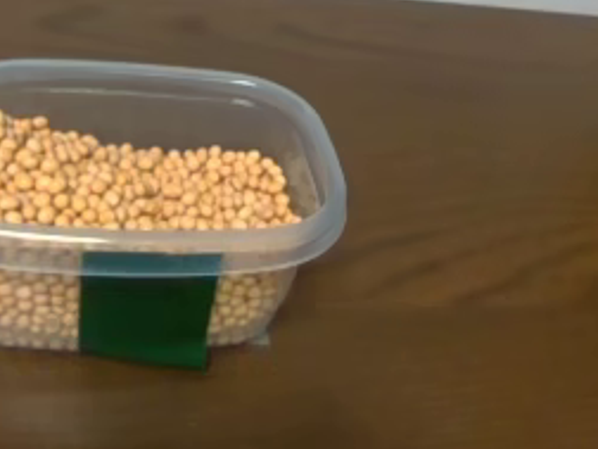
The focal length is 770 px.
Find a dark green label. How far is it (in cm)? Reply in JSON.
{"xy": [143, 324], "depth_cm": 27.9}
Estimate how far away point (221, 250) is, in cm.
25.9
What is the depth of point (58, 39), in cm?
50.4
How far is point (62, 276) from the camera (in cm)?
25.7
